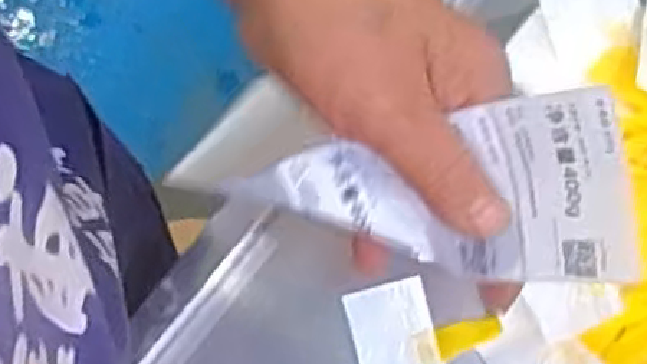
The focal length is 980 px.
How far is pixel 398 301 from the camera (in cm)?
47.0

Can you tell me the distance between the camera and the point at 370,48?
0.31 metres

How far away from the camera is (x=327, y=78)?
1.040ft

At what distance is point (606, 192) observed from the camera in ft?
0.99

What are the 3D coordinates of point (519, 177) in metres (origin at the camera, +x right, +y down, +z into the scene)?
(0.064, -0.002, 0.321)

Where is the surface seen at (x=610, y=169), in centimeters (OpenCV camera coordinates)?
(8.8, -0.4, 29.8)

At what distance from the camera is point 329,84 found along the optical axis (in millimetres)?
317

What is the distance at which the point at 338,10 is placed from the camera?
1.020 feet

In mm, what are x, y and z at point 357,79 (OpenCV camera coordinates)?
(11, -33, 312)

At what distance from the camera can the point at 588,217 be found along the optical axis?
30.7cm

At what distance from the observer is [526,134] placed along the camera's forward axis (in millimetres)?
313

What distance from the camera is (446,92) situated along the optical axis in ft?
1.03

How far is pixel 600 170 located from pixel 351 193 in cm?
9.2
